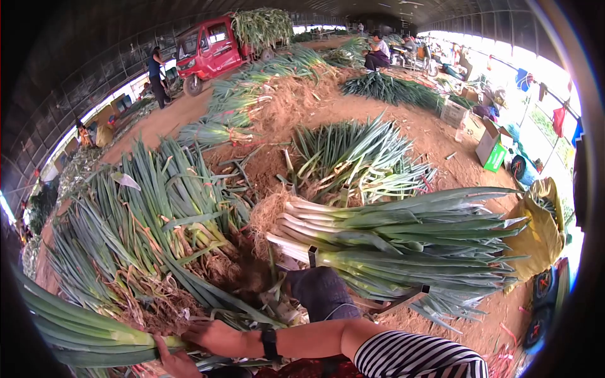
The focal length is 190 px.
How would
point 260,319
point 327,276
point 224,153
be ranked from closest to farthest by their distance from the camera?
point 327,276 → point 260,319 → point 224,153

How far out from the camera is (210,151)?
5.686 ft

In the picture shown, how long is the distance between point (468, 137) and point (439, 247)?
6.747ft

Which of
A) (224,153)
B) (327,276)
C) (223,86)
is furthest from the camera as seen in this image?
(223,86)

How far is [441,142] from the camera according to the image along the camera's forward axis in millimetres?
1563

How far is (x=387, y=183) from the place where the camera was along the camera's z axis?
1128 mm

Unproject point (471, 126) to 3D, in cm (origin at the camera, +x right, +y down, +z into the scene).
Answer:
(241.6, -79.0, 171.9)

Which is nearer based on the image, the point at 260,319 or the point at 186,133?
the point at 260,319

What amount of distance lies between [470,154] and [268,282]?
7.265ft

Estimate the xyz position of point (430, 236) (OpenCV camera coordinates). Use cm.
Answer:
(38.7, 15.1, 43.8)

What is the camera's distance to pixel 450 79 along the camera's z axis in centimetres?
313.8

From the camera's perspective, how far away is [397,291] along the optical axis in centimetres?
45.8

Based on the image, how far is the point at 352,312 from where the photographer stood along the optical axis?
0.417 meters

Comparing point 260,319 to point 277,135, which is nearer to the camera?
point 260,319

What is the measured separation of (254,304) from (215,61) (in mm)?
3799

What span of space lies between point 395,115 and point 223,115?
6.101ft

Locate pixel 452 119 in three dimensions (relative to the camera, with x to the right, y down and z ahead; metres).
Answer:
(1.957, -0.804, 1.704)

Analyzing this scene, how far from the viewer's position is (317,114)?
6.581 ft

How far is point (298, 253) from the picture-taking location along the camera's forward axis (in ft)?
2.367

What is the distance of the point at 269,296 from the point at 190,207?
0.535 m

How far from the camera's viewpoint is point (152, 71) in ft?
7.990

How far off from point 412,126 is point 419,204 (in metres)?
1.672
